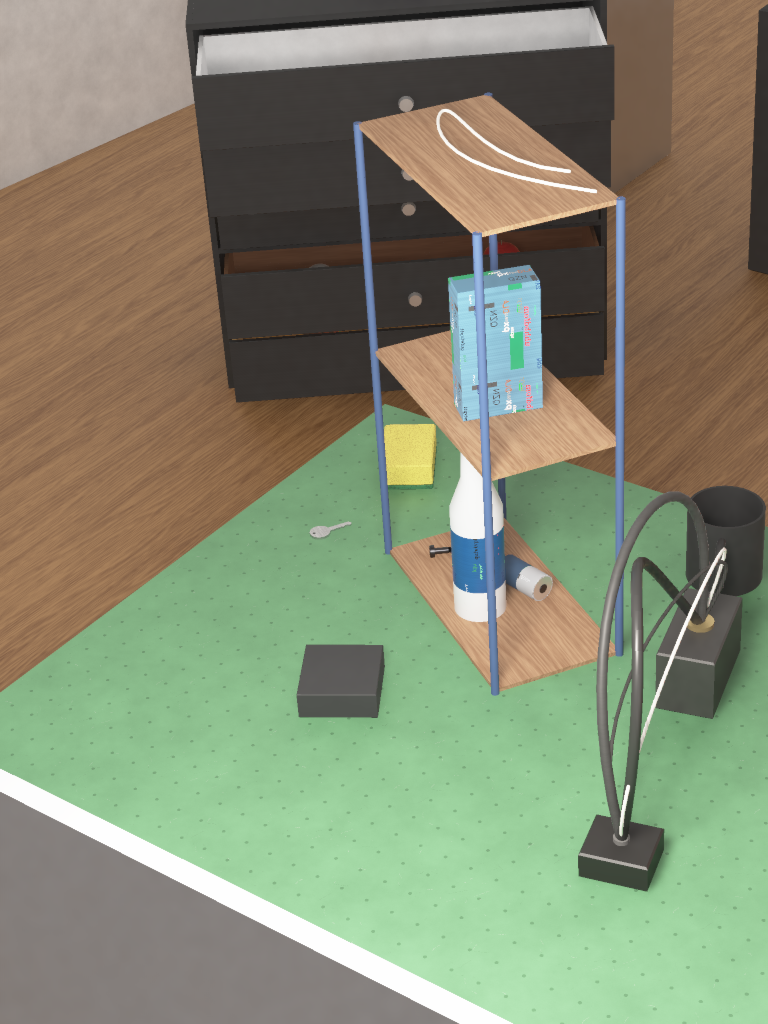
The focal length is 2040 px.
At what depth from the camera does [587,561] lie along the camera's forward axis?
2427 millimetres

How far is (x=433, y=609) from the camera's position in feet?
7.744

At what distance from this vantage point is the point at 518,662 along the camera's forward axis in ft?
7.431

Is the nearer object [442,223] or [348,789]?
[348,789]

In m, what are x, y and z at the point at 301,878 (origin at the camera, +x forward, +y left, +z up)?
(2.009, 0.081, -0.361)

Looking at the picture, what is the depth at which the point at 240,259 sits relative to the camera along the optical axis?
13.748ft

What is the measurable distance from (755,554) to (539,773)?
40.6 centimetres

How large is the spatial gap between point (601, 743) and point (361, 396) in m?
2.220

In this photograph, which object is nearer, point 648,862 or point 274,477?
point 648,862

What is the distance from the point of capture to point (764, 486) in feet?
12.263

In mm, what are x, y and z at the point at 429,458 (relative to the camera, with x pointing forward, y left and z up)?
(2572, -57, 67)

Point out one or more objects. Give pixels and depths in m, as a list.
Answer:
- bottle (473,547): 2.275 m
- sponge (410,456): 2.579 m

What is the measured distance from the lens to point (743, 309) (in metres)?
4.303

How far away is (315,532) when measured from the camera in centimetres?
250.7

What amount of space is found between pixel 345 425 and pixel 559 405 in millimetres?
1841

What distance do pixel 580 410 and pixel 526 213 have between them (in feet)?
0.962

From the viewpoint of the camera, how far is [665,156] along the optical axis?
4963 millimetres
